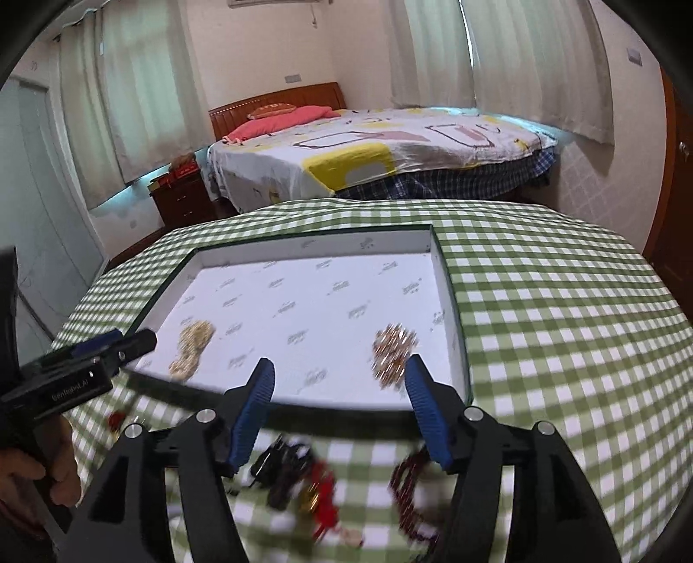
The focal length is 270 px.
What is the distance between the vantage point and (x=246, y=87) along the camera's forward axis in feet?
6.034

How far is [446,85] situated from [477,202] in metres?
1.521

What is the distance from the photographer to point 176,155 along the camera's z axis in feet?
5.896

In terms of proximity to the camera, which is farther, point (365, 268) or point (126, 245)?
point (126, 245)

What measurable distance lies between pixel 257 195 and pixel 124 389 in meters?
0.793

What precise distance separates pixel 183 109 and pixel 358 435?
8.599ft

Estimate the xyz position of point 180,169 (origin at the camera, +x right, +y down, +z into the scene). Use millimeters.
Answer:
(-1278, -1045, 1706)

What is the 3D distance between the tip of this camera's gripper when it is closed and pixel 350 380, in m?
0.072

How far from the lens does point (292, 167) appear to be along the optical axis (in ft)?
1.733

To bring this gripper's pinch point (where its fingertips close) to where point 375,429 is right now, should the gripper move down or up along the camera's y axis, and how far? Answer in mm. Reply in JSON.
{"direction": "down", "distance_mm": 53}

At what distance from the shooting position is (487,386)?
16.8 centimetres

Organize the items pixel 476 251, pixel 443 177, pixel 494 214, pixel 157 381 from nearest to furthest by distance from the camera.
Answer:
pixel 157 381, pixel 476 251, pixel 494 214, pixel 443 177

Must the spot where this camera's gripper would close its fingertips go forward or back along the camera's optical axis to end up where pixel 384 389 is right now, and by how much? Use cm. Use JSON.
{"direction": "forward", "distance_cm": 5.5}

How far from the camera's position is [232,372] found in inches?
8.57

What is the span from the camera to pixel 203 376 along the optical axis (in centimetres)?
21.8

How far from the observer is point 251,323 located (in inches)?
10.31

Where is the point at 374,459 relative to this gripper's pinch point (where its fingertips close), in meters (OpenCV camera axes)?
(0.023, 0.068, 0.018)

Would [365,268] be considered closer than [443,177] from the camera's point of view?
Yes

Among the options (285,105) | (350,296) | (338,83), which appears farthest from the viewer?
(338,83)

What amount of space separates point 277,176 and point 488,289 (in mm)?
575

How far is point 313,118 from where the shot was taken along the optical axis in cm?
181.2

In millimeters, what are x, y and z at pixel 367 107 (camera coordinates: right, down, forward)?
(295, -1854, 2099)

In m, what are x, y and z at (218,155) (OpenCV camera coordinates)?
(-0.827, -0.983, 1.522)

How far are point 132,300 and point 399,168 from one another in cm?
63.2

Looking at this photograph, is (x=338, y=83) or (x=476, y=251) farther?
(x=338, y=83)

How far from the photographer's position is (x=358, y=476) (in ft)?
0.461

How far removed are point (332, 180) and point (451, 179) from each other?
395 mm
